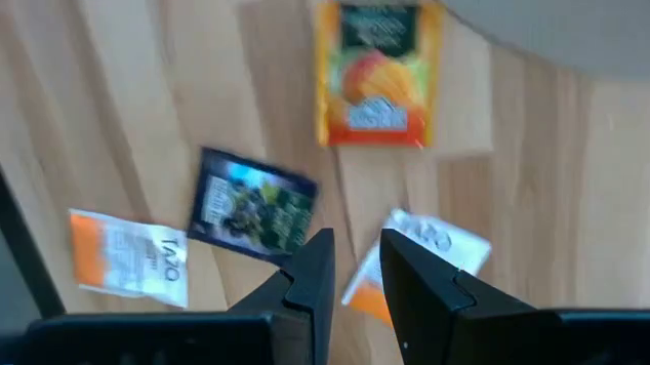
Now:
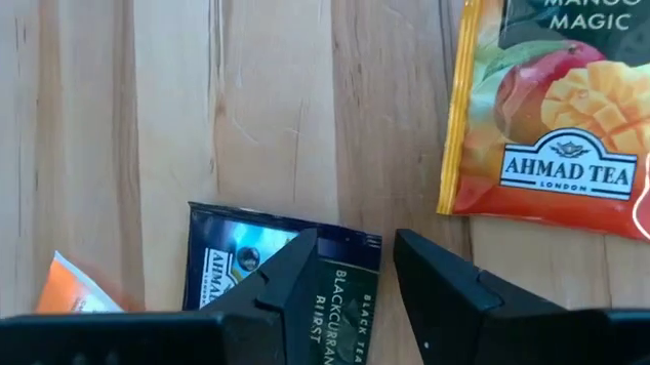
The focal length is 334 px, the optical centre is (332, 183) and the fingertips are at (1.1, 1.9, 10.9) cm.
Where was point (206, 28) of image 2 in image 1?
[151, 30]
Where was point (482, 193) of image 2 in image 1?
[341, 133]
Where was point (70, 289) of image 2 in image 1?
[93, 227]
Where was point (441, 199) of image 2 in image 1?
[320, 138]
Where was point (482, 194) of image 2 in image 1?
[342, 134]
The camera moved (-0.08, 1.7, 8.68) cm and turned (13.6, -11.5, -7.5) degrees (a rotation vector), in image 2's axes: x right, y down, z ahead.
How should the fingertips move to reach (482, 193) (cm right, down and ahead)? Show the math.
Same point in image 1: (341, 133)
Lens distortion: small
Without the rotation = (341, 133) rotated by (-13.6, 11.5, 7.5) degrees = (411, 219)
Shift in x = 411 - 482 = -71 px
Pixels from centre = 411 - 332 = 79 px
Depth = (focal length × move right - pixels from centre × move ahead) / shift = (334 × (-0.08) - 79 × 8.68) / (-71) = (-26.72 - 685.72) / (-71) = -712.44 / (-71) = 10.0 cm
Right of the camera = (x - centre x) × depth / focal length = (482 - 332) × 10.0 / 334 = 4.5 cm
Down from the camera = (y - centre y) × depth / focal length = (193 - 183) × 10.0 / 334 = 0.3 cm
From the fingertips = (right, down, depth) - fingertips = (4.5, 0.3, 10.0) - (1.1, 1.9, 10.9) = (3.4, -1.6, -0.9) cm
Would closing now pinch that exact spot? maybe
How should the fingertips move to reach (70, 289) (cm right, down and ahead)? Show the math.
Same point in image 1: (93, 227)
Lens distortion: small
Without the rotation = (93, 227) rotated by (-13.6, 11.5, 7.5) degrees = (166, 276)
Shift in x = 166 - 70 = 96 px
Pixels from centre = 166 - 332 = -166 px
Depth = (focal length × move right - pixels from centre × move ahead) / shift = (334 × (-0.08) - (-166) × 8.68) / 96 = (-26.72 - (-1440.88)) / 96 = 1414.16 / 96 = 14.7 cm
Right of the camera ≈ -11.7 cm
Down from the camera ≈ 4.7 cm
From the fingertips = (right, down, depth) - fingertips = (-11.7, 4.7, 14.7) - (1.1, 1.9, 10.9) = (-12.8, 2.8, 3.8) cm
Would closing now pinch that exact spot? no
